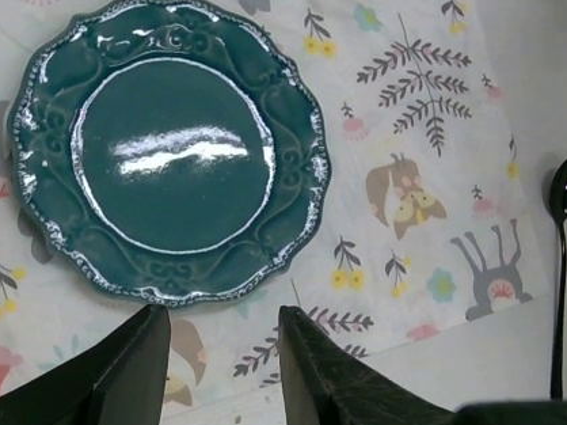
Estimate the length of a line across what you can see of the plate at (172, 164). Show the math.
Actual size ≈ 20.3 cm
Edge pixels: (14, 171), (323, 128)
Apparent size = √((323 − 14)² + (171 − 128)²) = 312 px
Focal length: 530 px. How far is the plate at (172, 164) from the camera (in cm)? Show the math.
Depth = focal length × actual size ÷ apparent size = 530 × 20.3 ÷ 312 = 34.5 cm
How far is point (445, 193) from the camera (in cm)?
41.7
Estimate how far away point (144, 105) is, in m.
0.34
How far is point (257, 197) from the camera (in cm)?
36.0
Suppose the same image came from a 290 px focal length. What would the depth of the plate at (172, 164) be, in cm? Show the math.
Depth = focal length × actual size ÷ apparent size = 290 × 20.3 ÷ 312 = 18.9 cm
